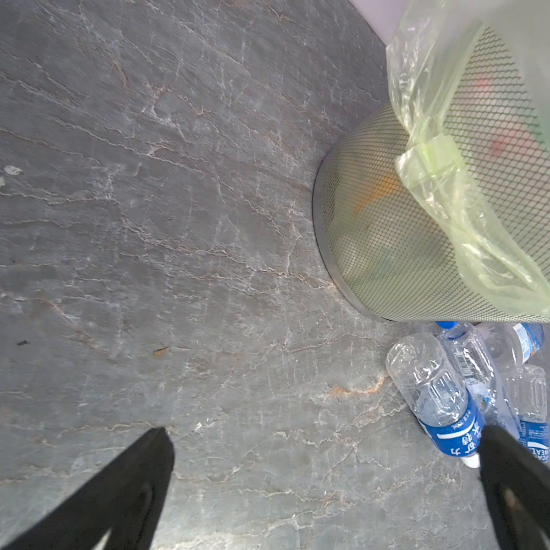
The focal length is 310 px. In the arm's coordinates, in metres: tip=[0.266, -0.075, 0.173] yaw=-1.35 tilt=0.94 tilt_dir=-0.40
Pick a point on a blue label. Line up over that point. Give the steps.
Blue label: at (458, 438)
Spot straight below the gripper: (171, 398)
Offset right in the picture: about 0.275 m
Offset up in the picture: about -0.054 m
Picture right, in the arm's axes = (cos(yaw), sin(yaw)) = (cos(-1.35), sin(-1.35)) = (0.219, -0.976)
Picture up, in the arm's axes = (-sin(yaw), cos(yaw)) = (0.976, 0.219)
Move = offset right * picture right + offset up * picture up = 0.275 * (0.219, -0.976) + (-0.054) * (0.976, 0.219) = (0.008, -0.280) m
Target = tip + move = (0.266, -0.075) + (0.008, -0.280) = (0.274, -0.355) m
Distance to move = sqrt(0.008^2 + (-0.280)^2) = 0.280 m
Lined up to begin with (within 0.02 m)? 0.280 >= 0.02, so no
